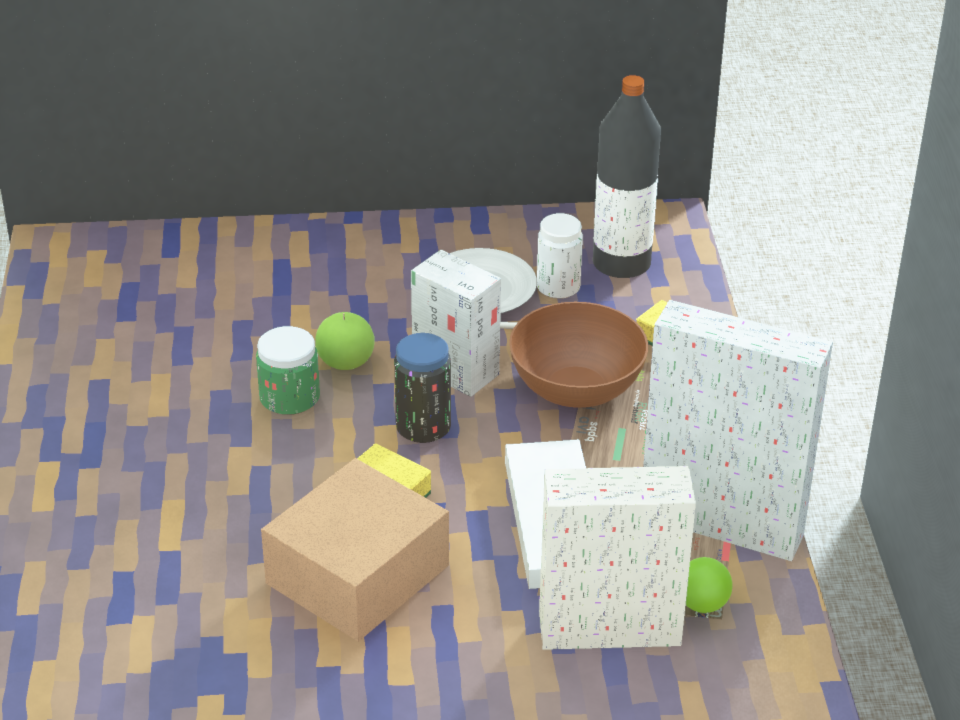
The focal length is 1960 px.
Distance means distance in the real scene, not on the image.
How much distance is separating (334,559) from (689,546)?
1.374ft

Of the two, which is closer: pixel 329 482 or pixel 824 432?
pixel 329 482

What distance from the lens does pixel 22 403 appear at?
2679 mm

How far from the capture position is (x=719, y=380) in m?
2.33

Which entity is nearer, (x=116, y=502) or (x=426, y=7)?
(x=116, y=502)

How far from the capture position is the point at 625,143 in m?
2.77

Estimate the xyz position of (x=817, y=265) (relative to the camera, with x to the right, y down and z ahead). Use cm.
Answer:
(70.6, -19.8, 410.2)

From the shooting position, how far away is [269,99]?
9.548 ft

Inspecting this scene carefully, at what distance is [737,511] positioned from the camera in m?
2.44

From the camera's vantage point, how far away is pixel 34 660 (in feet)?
7.58

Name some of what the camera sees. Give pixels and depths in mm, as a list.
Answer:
- box (356, 548): 2329 mm

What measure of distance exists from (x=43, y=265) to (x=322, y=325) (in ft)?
1.62

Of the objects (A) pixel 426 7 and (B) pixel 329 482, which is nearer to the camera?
(B) pixel 329 482

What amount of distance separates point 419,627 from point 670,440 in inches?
15.08

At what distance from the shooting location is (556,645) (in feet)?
7.63

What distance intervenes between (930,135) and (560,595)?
1145 millimetres

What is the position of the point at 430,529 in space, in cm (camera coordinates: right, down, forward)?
(-6.0, 20.4, 236.4)

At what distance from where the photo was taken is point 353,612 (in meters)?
2.31
